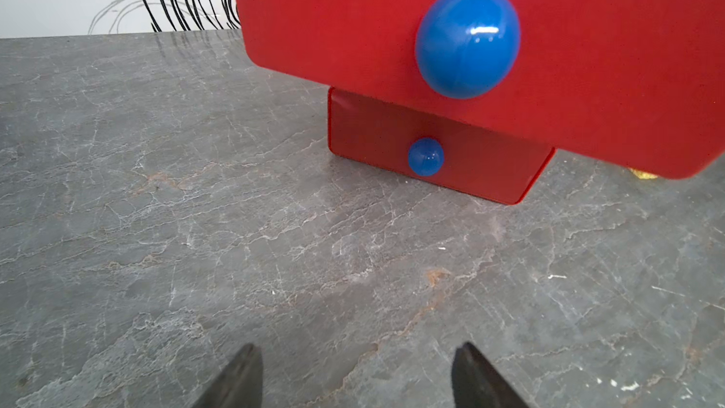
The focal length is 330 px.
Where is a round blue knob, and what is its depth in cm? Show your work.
Position in the image: (470, 27)
Endpoints: (422, 19), (512, 64)
Size in the image = sqrt((512 - 422)**2 + (64 - 19)**2) = 101 px
True size ~ 2.9 cm
Depth = focal length * true size / size in the image = 330 * 2.9 / 101 = 9.5 cm
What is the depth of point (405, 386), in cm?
20.1
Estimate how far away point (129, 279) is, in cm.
23.2
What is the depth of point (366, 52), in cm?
12.8
